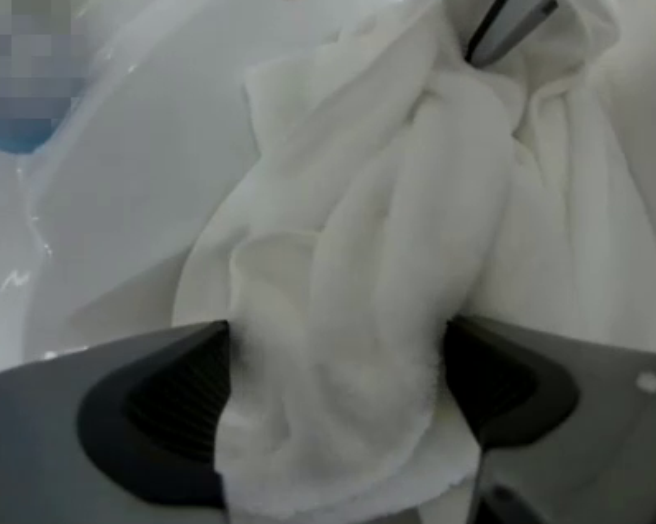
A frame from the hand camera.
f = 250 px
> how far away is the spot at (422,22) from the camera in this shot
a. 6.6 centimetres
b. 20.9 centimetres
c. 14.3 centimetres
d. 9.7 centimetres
d
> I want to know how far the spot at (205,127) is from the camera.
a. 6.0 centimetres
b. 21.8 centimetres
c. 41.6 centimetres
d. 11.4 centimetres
d
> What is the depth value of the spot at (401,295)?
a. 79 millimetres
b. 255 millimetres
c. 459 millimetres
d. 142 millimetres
a
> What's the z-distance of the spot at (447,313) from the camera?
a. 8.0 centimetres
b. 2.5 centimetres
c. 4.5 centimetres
a
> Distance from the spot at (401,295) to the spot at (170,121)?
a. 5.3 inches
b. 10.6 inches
a
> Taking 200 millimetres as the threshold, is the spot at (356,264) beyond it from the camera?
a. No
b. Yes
a
